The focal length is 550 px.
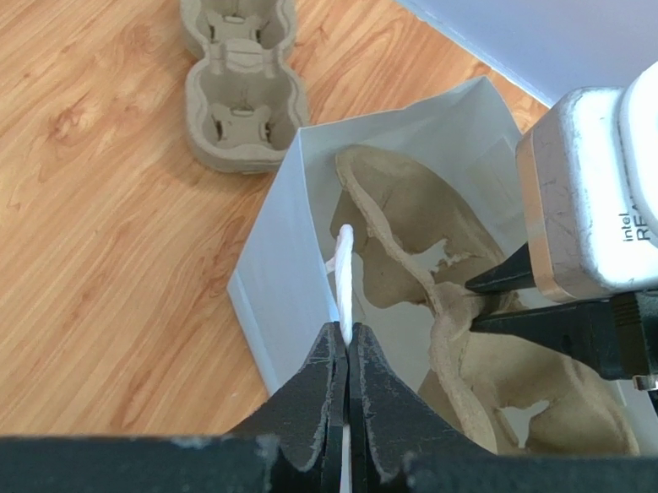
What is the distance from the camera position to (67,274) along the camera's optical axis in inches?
17.99

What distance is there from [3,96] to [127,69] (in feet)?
0.359

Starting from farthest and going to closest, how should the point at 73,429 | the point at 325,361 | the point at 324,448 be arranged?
the point at 73,429 → the point at 325,361 → the point at 324,448

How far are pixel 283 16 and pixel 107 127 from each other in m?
0.193

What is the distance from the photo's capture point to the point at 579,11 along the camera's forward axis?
2.065 feet

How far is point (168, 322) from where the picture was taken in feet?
1.524

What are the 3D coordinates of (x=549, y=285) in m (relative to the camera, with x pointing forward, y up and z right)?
(0.118, -0.009, 0.048)

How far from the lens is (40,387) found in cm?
42.3

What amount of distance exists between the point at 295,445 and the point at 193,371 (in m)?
0.407

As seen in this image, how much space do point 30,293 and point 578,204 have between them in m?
0.448

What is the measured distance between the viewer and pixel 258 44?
50.8 centimetres

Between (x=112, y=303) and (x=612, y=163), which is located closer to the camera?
(x=612, y=163)

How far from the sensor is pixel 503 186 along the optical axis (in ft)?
1.024

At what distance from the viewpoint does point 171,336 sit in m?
0.461

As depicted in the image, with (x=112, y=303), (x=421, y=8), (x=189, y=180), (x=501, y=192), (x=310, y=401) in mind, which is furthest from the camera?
(x=421, y=8)

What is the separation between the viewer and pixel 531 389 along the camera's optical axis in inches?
10.26

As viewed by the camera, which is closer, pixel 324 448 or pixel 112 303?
pixel 324 448

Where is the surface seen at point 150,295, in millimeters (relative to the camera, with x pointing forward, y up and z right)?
(469, -42, -150)

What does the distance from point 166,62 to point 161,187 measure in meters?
0.136

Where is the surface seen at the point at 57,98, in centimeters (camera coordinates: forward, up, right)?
(50.9, 13.4, -24.6)

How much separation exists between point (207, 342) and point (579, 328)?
34.6 centimetres

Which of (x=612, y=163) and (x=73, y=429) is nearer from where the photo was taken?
(x=612, y=163)

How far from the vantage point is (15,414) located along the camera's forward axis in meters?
0.412
